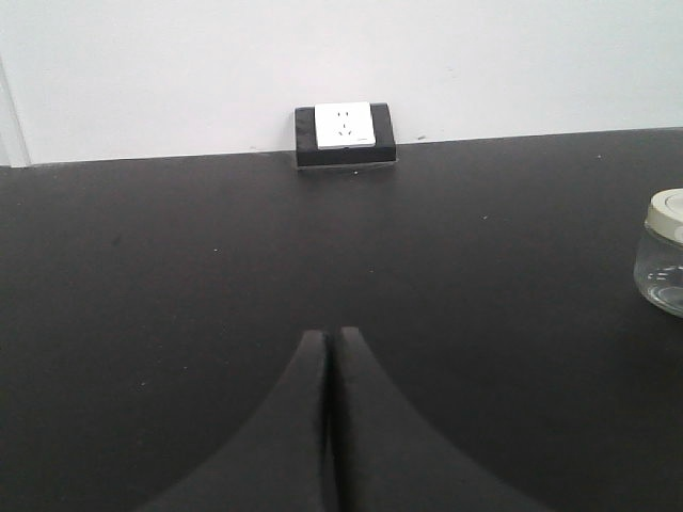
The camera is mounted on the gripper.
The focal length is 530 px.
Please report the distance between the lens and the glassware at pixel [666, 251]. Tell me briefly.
The depth is 382 millimetres.
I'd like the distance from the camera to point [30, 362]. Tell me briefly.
That's 387 millimetres.
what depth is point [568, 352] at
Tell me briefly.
I'd say 372 millimetres.
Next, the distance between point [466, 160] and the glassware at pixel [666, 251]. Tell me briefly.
About 393 millimetres.
